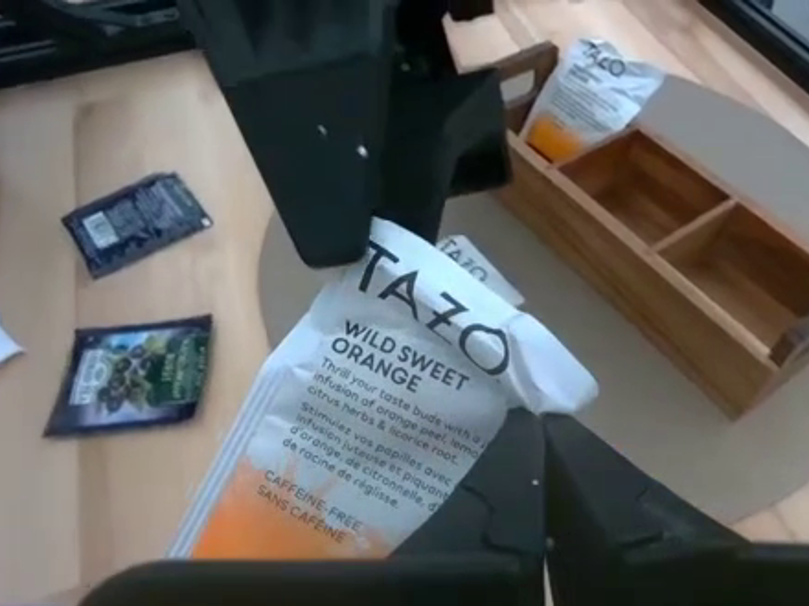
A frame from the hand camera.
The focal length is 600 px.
Query: If this photo were flipped left-to-right, on which side would the wooden tray at <734, 296> appear, right or left?
Result: left
Query: To blur out the part of the wooden tray at <734, 296> for privacy, which half of the image should I blur, right or left?
Result: right
Query: Which image half, left or right, should the arm drop a lid in so it shares a side with the dark packet at <133, 384>?
Result: left
